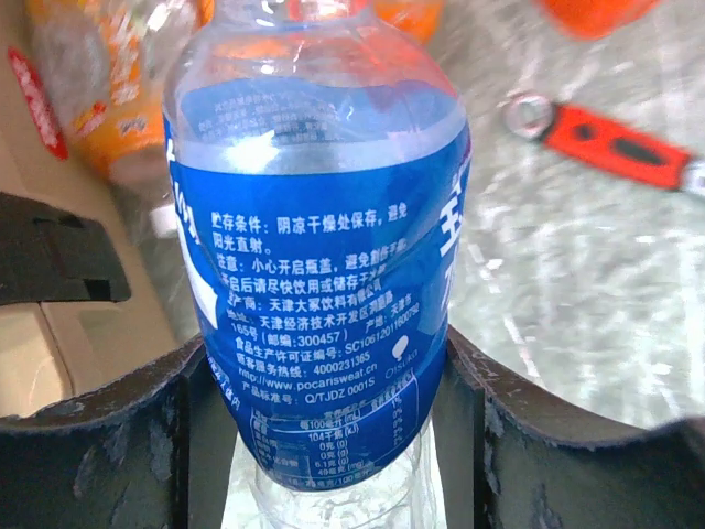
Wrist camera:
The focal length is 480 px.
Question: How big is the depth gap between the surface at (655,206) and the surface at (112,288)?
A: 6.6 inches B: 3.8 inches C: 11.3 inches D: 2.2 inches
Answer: B

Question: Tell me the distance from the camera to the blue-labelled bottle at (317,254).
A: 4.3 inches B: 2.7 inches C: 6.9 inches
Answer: B

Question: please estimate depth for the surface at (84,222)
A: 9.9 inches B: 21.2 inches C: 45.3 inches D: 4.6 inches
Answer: A

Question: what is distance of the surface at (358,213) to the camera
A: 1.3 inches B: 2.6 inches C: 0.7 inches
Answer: B

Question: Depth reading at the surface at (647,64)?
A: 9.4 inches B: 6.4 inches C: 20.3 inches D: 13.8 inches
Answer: D

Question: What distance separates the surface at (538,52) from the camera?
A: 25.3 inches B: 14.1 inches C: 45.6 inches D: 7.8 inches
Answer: B

